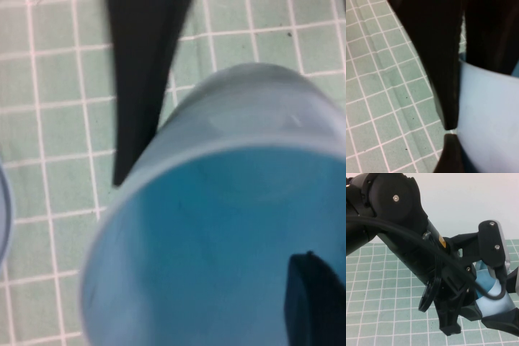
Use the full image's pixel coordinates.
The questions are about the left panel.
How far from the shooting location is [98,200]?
364 millimetres

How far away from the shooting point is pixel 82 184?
1.199ft

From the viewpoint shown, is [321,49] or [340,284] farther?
[321,49]

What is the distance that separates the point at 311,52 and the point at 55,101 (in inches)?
9.10

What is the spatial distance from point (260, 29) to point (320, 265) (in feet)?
1.096

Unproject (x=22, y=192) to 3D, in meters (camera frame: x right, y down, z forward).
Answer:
(-0.123, 0.016, 0.362)

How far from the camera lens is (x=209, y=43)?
1.295 feet

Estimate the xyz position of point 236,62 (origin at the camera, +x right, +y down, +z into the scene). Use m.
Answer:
(0.056, -0.099, 0.393)

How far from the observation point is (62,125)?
14.71 inches

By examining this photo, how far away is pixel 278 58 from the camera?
39.6 centimetres

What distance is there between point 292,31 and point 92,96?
190mm

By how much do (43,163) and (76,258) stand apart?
84 millimetres

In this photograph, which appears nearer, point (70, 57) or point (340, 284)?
point (340, 284)

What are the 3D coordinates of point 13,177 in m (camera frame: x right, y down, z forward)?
(-0.131, 0.004, 0.363)

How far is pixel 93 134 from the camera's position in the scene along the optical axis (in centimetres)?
37.4

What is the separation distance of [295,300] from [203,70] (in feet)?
1.012

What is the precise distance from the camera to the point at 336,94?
0.392m

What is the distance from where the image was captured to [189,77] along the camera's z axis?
388 mm

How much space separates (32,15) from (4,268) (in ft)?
0.716

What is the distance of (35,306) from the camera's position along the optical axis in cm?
34.6
